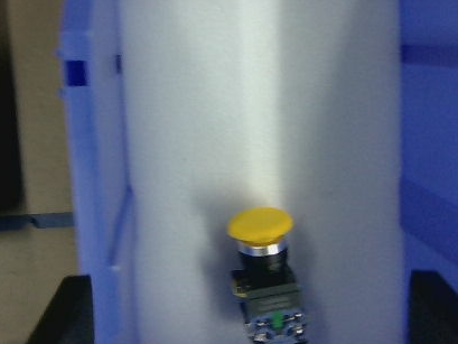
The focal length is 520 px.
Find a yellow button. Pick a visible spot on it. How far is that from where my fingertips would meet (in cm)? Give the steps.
Where the fingertips would meet: pixel (247, 285), depth ≈ 16.0 cm
Yellow button: pixel (258, 226), depth ≈ 30.5 cm
Ahead = object depth - fingertip depth = 30.5 - 16.0 = 14.5 cm
Right of the fingertips ≈ 1.7 cm
Down from the fingertips ≈ 1.8 cm
Straight-line distance = √(ahead² + right² + down²) = √(14.5² + 1.7² + 1.8²) = 14.7 cm
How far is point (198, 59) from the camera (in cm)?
31.9
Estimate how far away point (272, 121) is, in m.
0.33
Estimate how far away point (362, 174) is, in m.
0.33
